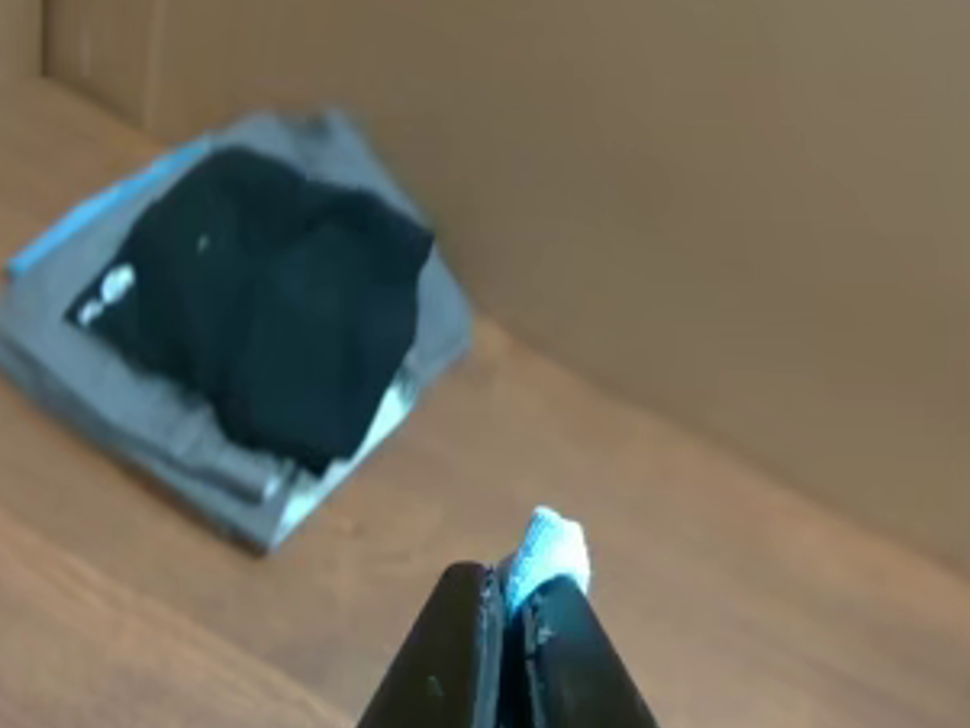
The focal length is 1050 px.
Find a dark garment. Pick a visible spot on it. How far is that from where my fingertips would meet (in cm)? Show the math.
Where the fingertips would meet: pixel (504, 617), depth ≈ 9.5 cm
Dark garment: pixel (249, 297), depth ≈ 70.3 cm
Forward = object depth - fingertip depth = 70.3 - 9.5 = 60.8 cm
Right of the fingertips ≈ -17.7 cm
Down from the fingertips ≈ 0.0 cm
Distance = sqrt(forward^2 + right^2 + down^2) = sqrt(60.8^2 + (-17.7)^2 + 0.0^2) = 63.3 cm
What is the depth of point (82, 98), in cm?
94.6
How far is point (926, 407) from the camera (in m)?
0.817
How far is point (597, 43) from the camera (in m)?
0.740
